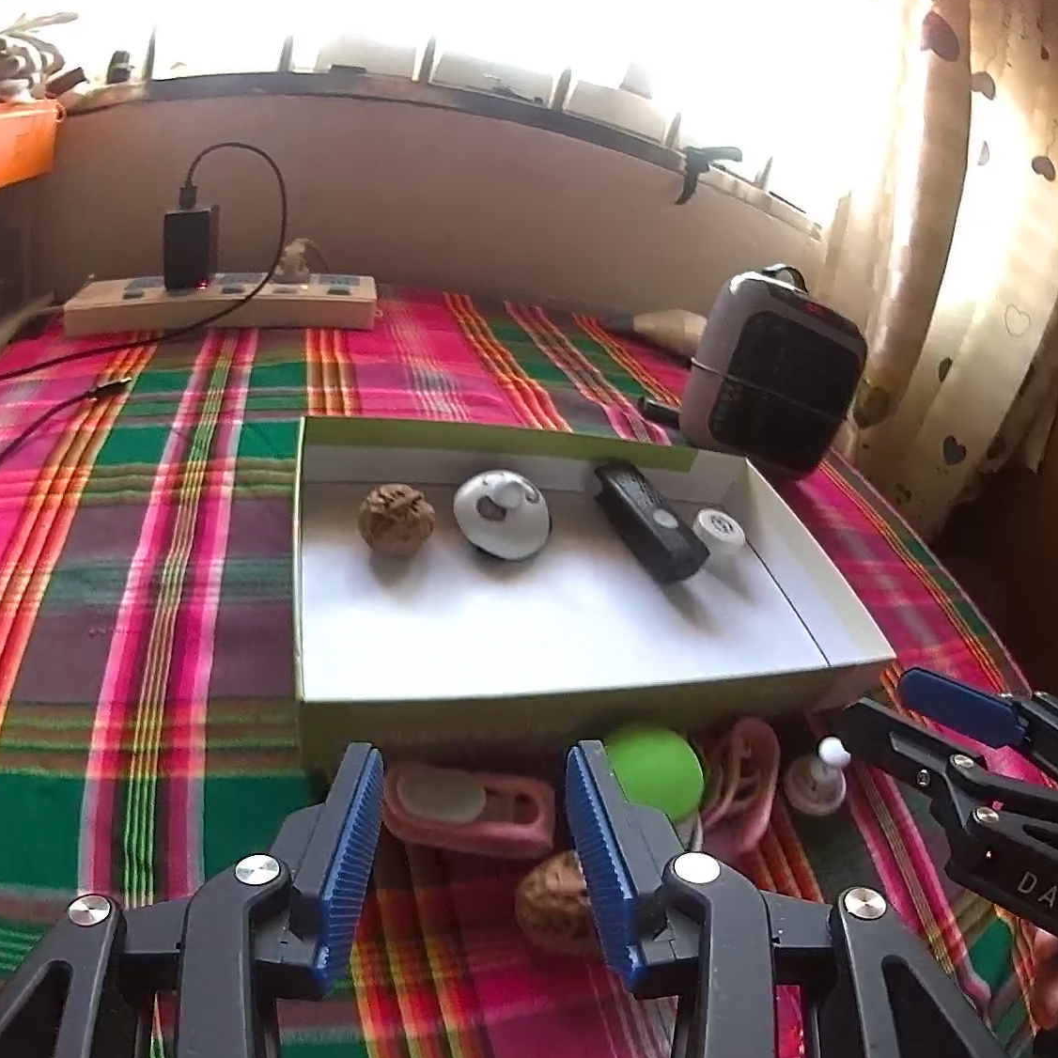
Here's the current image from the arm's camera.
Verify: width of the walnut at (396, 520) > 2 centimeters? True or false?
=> true
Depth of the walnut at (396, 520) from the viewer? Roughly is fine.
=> It's about 21 centimeters away.
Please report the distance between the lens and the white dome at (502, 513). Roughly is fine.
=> Depth: 23 centimeters.
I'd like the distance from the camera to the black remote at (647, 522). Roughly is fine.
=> Roughly 25 centimeters.
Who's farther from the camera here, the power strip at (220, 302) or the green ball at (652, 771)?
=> The power strip, I'd say.
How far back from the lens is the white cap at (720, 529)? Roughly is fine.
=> Close to 27 centimeters.
